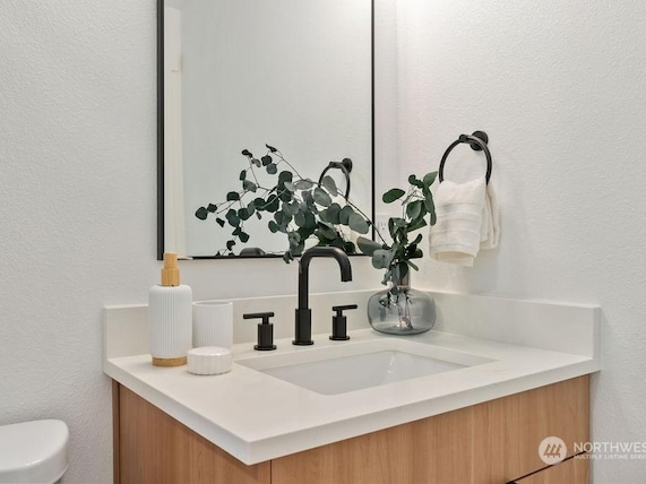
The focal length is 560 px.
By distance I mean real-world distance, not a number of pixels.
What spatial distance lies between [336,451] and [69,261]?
0.69m

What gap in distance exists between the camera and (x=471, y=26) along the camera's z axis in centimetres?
145

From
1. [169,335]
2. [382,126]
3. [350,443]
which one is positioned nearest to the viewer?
[350,443]

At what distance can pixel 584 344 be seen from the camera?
3.82 ft

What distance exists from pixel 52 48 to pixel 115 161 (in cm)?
25

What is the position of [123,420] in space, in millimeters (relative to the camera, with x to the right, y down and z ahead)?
(-407, 364, 1136)

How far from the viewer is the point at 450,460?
0.90 m

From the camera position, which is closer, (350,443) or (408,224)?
(350,443)

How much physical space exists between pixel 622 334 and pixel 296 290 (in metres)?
0.74

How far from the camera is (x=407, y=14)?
1.63m

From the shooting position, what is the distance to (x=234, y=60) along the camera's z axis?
1.35 metres

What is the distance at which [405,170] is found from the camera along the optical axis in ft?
5.33

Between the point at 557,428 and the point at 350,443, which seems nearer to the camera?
the point at 350,443

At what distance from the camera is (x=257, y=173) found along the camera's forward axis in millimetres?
1380

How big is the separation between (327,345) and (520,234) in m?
0.52

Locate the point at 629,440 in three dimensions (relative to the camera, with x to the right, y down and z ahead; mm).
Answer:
(609, 394, 1118)

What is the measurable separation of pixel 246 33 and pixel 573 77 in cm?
77

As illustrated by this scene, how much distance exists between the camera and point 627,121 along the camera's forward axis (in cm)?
113

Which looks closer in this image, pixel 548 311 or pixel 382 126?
pixel 548 311

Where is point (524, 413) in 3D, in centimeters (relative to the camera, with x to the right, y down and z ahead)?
(37, 31, 102)

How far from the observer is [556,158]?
4.09ft

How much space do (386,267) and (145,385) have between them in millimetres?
566

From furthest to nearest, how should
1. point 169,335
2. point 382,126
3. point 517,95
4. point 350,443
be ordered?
point 382,126 > point 517,95 > point 169,335 > point 350,443
